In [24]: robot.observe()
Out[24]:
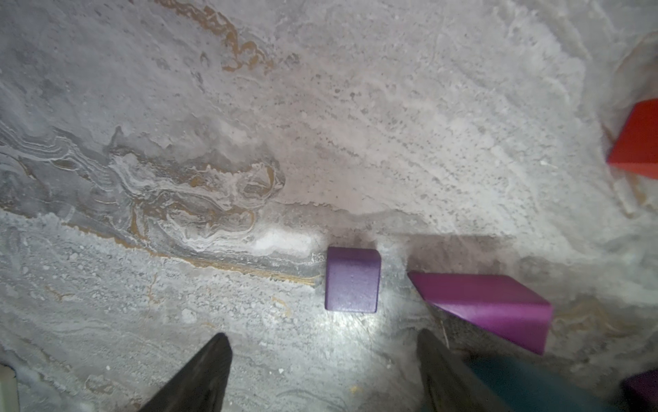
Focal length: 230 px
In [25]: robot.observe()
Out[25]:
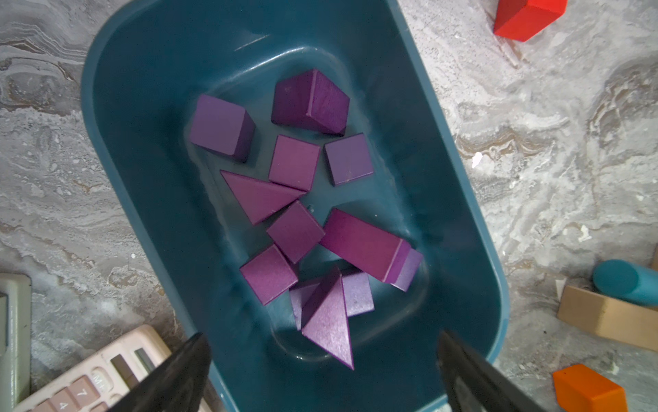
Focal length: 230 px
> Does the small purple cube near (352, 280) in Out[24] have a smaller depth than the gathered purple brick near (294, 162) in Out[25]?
Yes
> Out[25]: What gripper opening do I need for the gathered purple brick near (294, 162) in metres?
0.029 m
